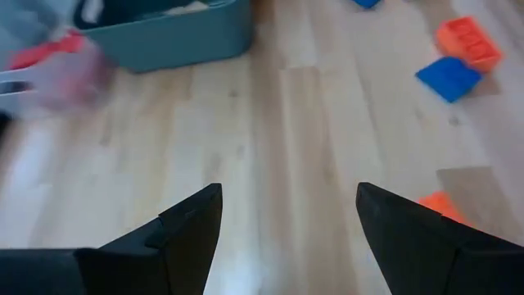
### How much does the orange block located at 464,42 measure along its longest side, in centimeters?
I'd say 7.0 centimeters.

